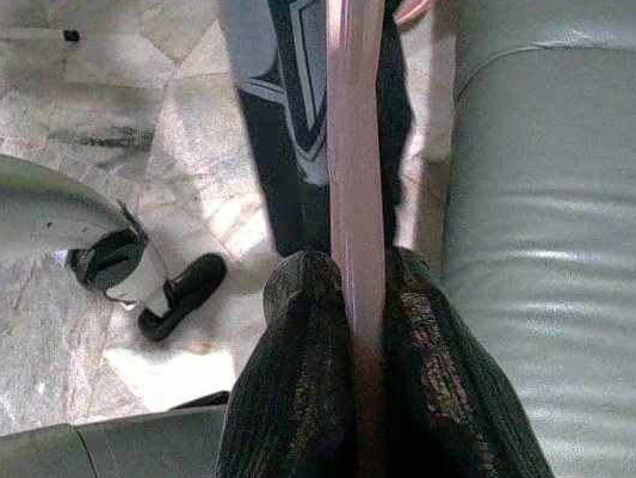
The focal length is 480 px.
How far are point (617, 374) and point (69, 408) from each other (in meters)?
0.815

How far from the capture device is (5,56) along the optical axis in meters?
1.161

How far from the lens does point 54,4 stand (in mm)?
1191

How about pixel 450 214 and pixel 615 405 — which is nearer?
pixel 615 405

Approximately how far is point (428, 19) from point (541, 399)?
81.5cm

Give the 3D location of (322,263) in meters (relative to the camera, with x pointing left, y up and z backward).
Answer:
(-0.001, -0.004, -0.084)

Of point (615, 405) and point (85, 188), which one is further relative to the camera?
point (85, 188)

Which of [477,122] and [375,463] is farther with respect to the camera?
[477,122]

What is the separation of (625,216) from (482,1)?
287 mm

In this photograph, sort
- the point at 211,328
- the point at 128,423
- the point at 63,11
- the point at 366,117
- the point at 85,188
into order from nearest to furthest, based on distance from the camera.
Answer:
1. the point at 366,117
2. the point at 128,423
3. the point at 85,188
4. the point at 211,328
5. the point at 63,11

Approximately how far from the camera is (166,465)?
33.2 cm

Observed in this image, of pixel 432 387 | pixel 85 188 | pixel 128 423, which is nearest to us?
pixel 432 387

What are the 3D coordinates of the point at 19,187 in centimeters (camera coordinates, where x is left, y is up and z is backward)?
(23.6, 4.1, -37.6)

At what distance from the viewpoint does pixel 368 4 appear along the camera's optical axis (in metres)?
0.081

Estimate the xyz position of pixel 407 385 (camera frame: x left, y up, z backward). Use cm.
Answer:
(-1.2, -1.9, -6.2)

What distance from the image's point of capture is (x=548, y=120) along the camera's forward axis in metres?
0.435

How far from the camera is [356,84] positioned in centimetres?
8.6

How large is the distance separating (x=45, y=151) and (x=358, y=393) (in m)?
1.148

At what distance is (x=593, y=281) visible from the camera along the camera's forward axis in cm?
37.9

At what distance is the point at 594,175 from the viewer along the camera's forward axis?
1.341 ft

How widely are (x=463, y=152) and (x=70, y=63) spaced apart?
1.011 m

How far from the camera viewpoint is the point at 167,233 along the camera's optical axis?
0.897 m

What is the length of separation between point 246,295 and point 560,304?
21.54 inches
